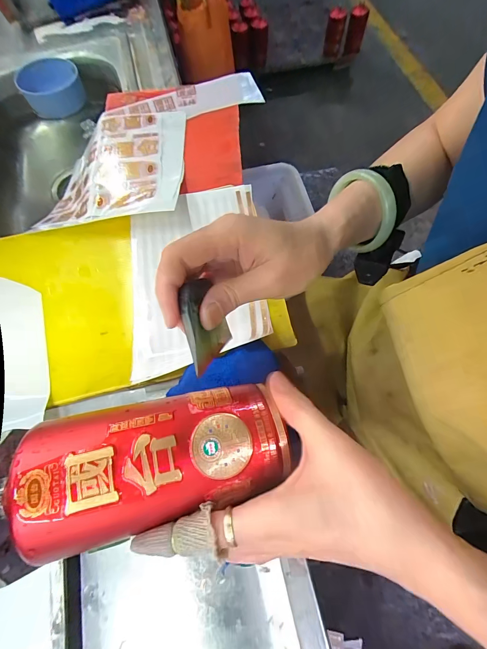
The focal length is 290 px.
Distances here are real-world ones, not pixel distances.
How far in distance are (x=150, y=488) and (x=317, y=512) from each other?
0.097m

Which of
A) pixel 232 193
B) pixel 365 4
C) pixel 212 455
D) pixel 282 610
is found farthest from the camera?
pixel 365 4

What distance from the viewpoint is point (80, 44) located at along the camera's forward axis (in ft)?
1.921

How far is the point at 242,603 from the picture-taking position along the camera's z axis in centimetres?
25.3

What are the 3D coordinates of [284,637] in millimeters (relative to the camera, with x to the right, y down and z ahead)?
(34, 257, 242)

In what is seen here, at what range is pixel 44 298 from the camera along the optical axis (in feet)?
1.206

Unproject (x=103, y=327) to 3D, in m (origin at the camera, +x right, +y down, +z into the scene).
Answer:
(-0.166, 0.003, 0.349)

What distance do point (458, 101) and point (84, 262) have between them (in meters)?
0.433

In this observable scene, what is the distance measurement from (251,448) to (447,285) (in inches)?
6.07

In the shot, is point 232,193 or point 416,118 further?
point 416,118

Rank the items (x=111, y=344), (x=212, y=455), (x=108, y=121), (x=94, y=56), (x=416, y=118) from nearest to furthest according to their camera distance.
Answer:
(x=212, y=455) → (x=111, y=344) → (x=108, y=121) → (x=94, y=56) → (x=416, y=118)

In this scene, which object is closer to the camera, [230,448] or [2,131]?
[230,448]

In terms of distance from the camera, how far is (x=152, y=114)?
474 mm

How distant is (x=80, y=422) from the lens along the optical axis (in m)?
0.195

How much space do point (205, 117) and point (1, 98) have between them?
17.99 inches

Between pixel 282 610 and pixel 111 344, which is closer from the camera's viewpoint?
pixel 282 610

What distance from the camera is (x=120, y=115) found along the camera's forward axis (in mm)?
481

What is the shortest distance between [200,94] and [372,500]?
59.8 centimetres

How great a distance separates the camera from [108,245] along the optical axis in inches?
14.77

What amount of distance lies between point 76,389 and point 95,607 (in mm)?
197

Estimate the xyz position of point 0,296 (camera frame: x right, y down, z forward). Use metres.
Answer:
(-0.317, -0.037, 0.384)

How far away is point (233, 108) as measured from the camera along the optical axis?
46.7cm

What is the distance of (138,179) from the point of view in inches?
16.77
